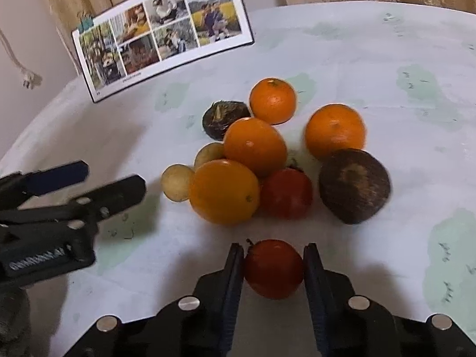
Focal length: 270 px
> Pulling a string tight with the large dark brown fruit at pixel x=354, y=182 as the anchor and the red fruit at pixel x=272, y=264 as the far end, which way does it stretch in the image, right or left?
left
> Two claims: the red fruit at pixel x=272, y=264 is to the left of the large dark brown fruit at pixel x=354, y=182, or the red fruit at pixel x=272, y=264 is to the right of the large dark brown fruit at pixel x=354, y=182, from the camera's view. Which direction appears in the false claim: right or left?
right
